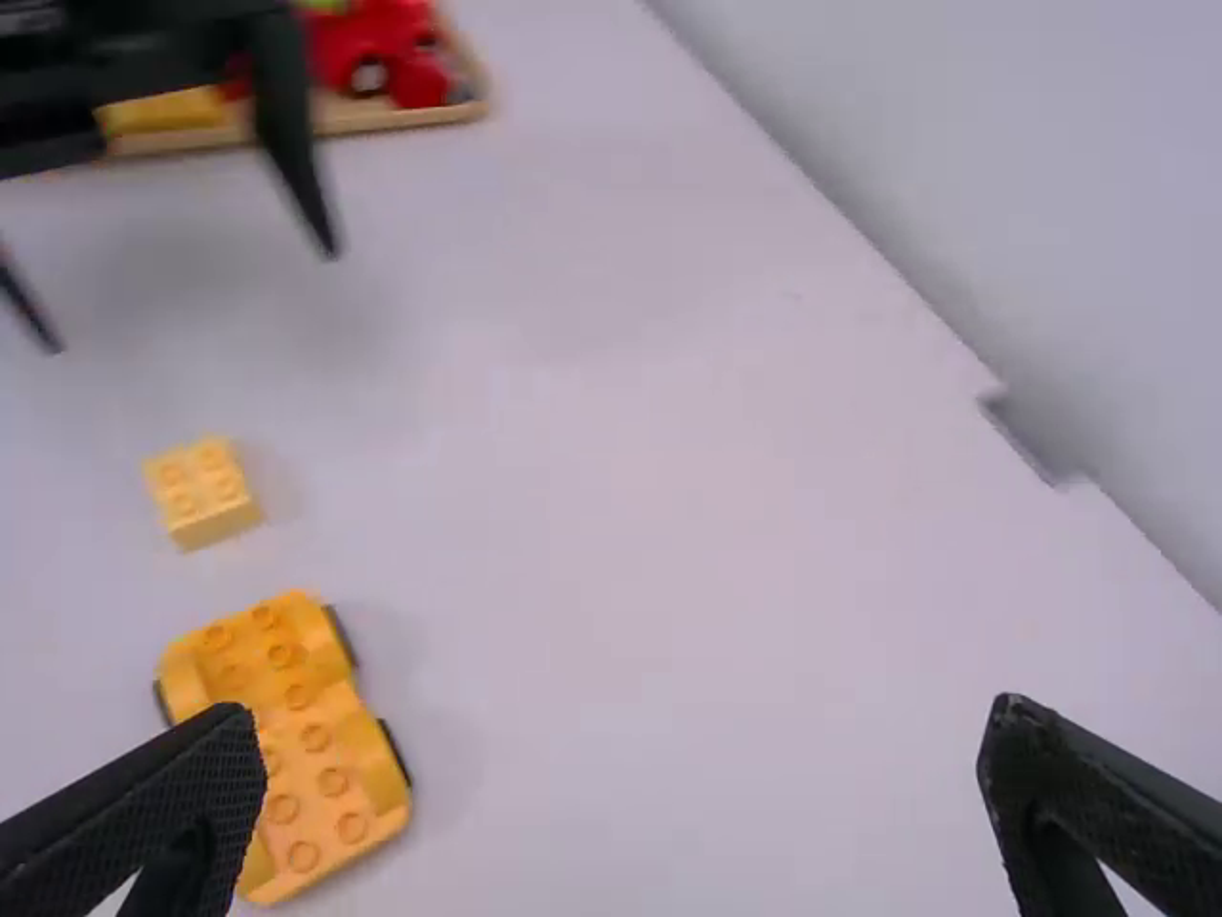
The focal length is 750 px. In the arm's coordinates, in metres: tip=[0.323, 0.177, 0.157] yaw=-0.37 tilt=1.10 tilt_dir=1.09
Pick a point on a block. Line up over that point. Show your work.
Block: pixel (197, 482)
Going straight down, the gripper lands at: (505, 912)
Offset right in the picture ≈ -0.133 m
Offset up in the picture ≈ 0.141 m
Picture right, in the arm's axes = (cos(yaw), sin(yaw)) = (cos(-0.37), sin(-0.37)) = (0.932, -0.362)
Picture up, in the arm's axes = (-sin(yaw), cos(yaw)) = (0.362, 0.932)
Move = offset right × picture right + offset up × picture up = -0.133 × (0.932, -0.362) + 0.141 × (0.362, 0.932) = (-0.073, 0.180) m
New position = tip + move = (0.323, 0.177) + (-0.073, 0.180) = (0.250, 0.357) m
Length of the move = √((-0.073)² + 0.180²) = 0.194 m
Lined up before the move (within 0.02 m)? 0.194 ≥ 0.02, so no
